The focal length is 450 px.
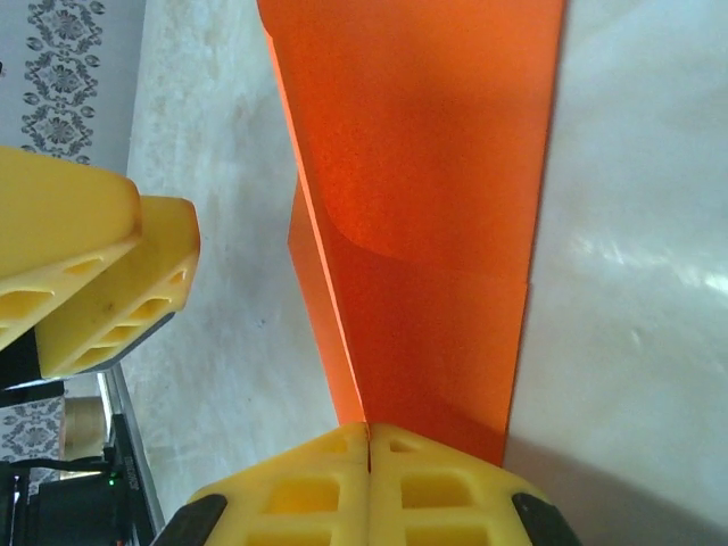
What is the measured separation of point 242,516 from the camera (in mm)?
59

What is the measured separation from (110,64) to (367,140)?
570 millimetres

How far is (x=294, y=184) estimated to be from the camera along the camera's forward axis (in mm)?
169

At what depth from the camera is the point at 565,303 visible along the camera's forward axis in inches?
3.13

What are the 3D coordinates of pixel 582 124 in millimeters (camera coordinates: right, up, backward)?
(39, 27, -79)

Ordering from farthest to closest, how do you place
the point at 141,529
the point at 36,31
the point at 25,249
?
the point at 36,31 > the point at 141,529 > the point at 25,249

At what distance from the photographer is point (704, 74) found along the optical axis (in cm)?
6.4

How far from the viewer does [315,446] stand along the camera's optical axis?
8.0 cm

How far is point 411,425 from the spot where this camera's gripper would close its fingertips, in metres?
0.01

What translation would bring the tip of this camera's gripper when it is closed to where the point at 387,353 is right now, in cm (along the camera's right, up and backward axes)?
(0.4, 1.9, -0.5)

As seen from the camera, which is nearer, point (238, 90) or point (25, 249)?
point (25, 249)

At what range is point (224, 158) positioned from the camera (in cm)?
23.6

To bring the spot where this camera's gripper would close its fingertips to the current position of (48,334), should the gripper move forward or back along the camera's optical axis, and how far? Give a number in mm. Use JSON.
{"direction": "forward", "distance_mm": 31}

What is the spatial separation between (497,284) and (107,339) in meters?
0.11

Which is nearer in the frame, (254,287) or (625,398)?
(625,398)

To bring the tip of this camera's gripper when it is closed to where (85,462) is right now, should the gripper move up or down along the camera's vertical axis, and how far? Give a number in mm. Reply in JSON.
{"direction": "down", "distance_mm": 125}

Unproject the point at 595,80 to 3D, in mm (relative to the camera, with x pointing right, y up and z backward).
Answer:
(40, 34, -77)

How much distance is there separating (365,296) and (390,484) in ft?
0.14

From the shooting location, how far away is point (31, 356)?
0.12 metres

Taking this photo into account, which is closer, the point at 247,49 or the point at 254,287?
the point at 254,287

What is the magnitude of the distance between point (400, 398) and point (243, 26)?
0.21 m

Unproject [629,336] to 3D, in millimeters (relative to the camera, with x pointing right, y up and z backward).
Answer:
(42, -9, -71)

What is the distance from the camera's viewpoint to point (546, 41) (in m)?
0.08

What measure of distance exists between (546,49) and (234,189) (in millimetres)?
169

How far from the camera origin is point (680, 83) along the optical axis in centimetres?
6.7

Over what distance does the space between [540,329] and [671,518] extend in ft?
0.11

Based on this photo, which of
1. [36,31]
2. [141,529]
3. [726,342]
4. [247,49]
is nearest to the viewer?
[726,342]
